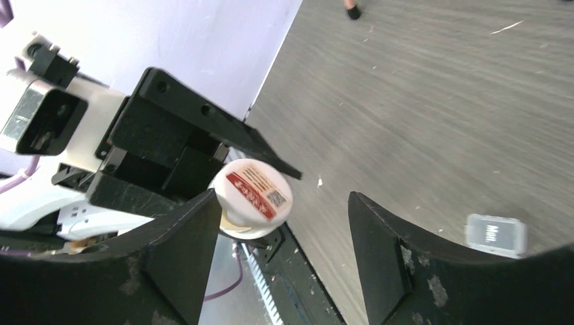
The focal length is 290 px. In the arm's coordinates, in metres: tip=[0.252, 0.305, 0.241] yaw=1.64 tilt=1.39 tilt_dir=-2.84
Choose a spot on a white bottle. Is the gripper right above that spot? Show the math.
White bottle: at (252, 187)
Going straight down, the gripper lands at: (470, 237)
Gap right in the image: about -0.019 m
Gap up in the image: about 0.008 m
Image right, in the arm's axes = (cos(yaw), sin(yaw)) = (cos(1.64), sin(1.64)) = (-0.069, 0.998)
Image up, in the arm's axes = (-sin(yaw), cos(yaw)) = (-0.998, -0.069)
Move = gap right * image right + gap up * image up = -0.019 * (-0.069, 0.998) + 0.008 * (-0.998, -0.069) = (-0.007, -0.020) m
Goal = tip + move = (0.252, 0.305) + (-0.007, -0.020) = (0.245, 0.285) m
Length of the move = sqrt((-0.007)^2 + (-0.020)^2) = 0.021 m
Lined up (within 0.02 m)? 0.021 >= 0.02, so no
